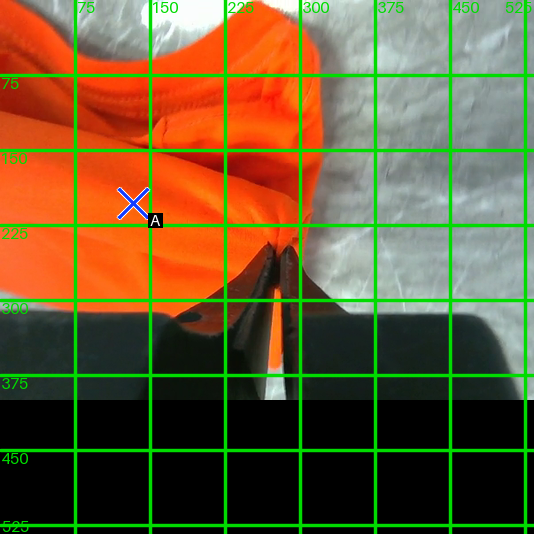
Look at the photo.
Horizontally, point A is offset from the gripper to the left.
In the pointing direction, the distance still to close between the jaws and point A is 18 mm.
